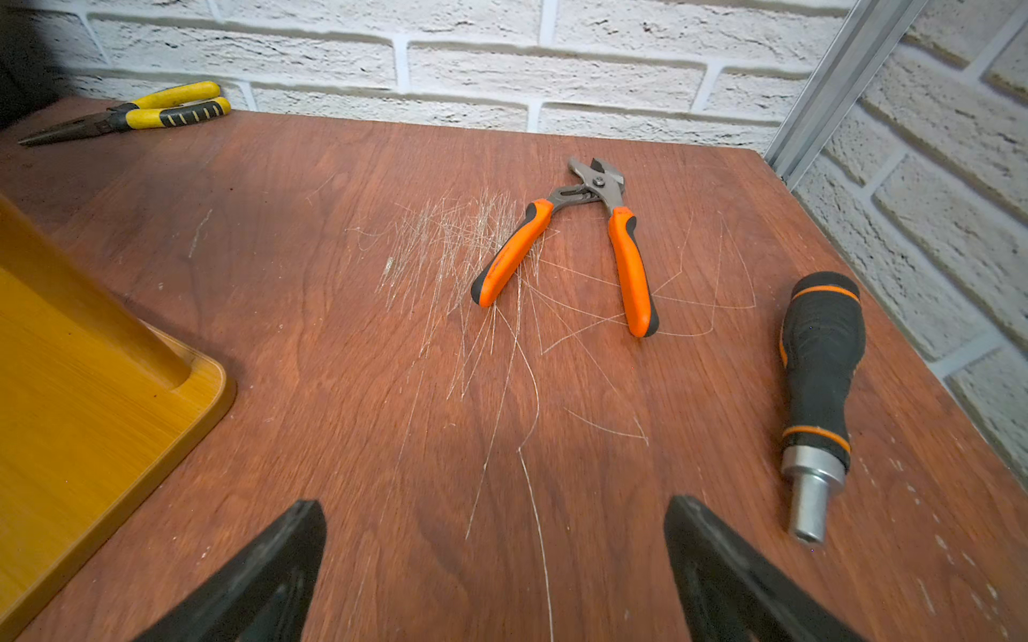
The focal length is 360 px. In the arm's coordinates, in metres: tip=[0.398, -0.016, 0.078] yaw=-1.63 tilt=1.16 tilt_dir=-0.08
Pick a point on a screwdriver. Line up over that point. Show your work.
Screwdriver: at (821, 360)
Where the gripper would land: (488, 564)
Offset right in the picture ~ 0.175 m
Offset up in the picture ~ 0.087 m
Picture right, in the arm's axes = (cos(yaw), sin(yaw)) = (cos(-1.63), sin(-1.63)) = (-0.059, -0.998)
Picture up, in the arm's axes = (-sin(yaw), cos(yaw)) = (0.998, -0.059)
Move = offset right * picture right + offset up * picture up = 0.175 * (-0.059, -0.998) + 0.087 * (0.998, -0.059) = (0.077, -0.180) m
New position = tip + move = (0.398, -0.016) + (0.077, -0.180) = (0.475, -0.196) m
Length of the move = sqrt(0.077**2 + (-0.180)**2) = 0.196 m
Lined up before moving (within 0.02 m)? 0.196 >= 0.02, so no
